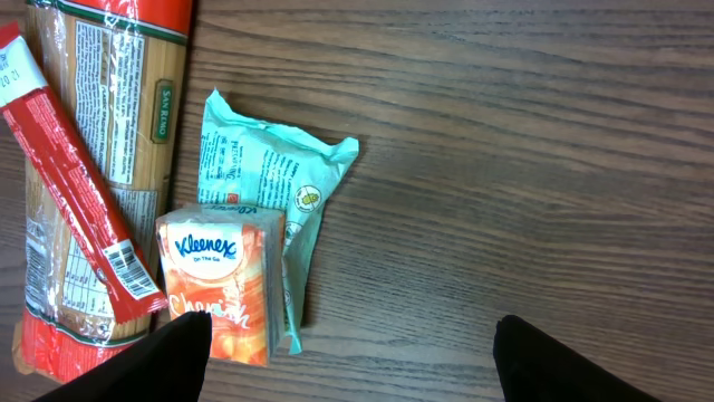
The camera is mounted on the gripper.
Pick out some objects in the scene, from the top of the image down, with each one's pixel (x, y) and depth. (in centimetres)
spaghetti pasta package: [115, 67], 17.3 cm
red stick packet: [35, 115], 17.6 cm
light green plastic packet: [244, 160], 17.5 cm
orange Kleenex tissue pack: [223, 261], 15.5 cm

